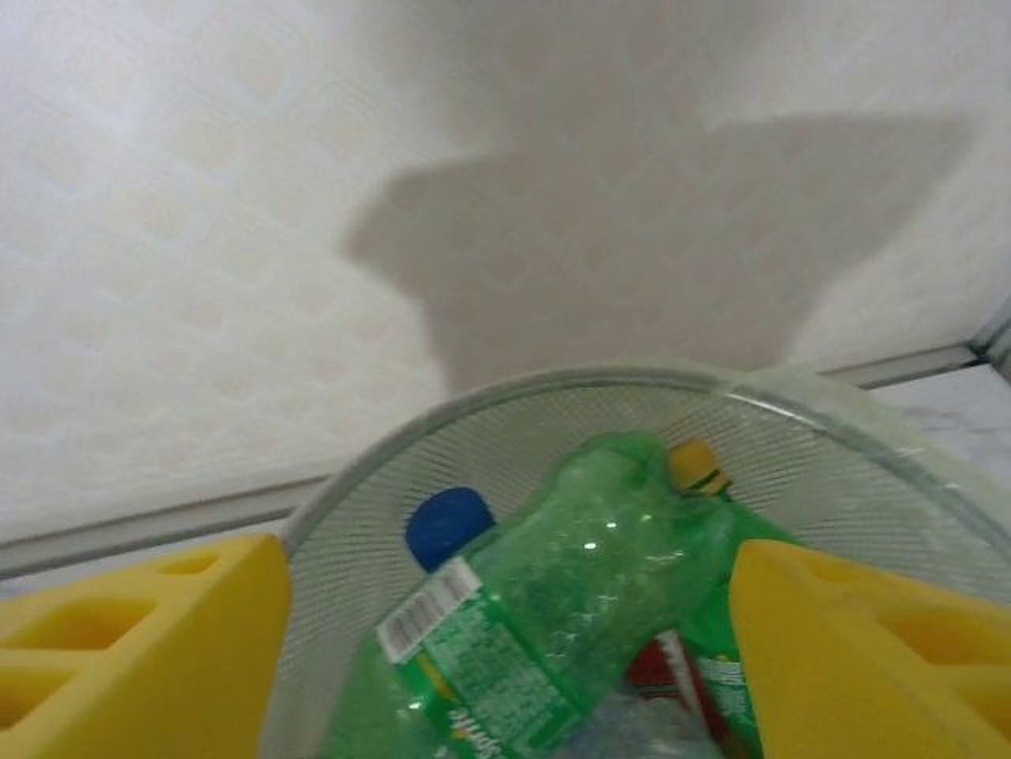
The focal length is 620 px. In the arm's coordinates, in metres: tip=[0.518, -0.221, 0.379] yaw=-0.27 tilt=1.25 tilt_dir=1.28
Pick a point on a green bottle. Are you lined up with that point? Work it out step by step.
Green bottle: at (706, 628)
Spot straight below the gripper: (489, 715)
Gap right in the picture ≈ 0.078 m
Gap up in the picture ≈ 0.040 m
Picture right, in the arm's axes = (cos(yaw), sin(yaw)) = (cos(-0.27), sin(-0.27)) = (0.964, -0.267)
Picture up, in the arm's axes = (-sin(yaw), cos(yaw)) = (0.267, 0.964)
Move = gap right · picture right + gap up · picture up = 0.078 · (0.964, -0.267) + 0.040 · (0.267, 0.964) = (0.086, 0.018) m
Goal = tip + move = (0.518, -0.221) + (0.086, 0.018) = (0.604, -0.203) m
Length of the move = √(0.086² + 0.018²) = 0.088 m
Lined up (within 0.02 m)? 0.088 ≥ 0.02, so no
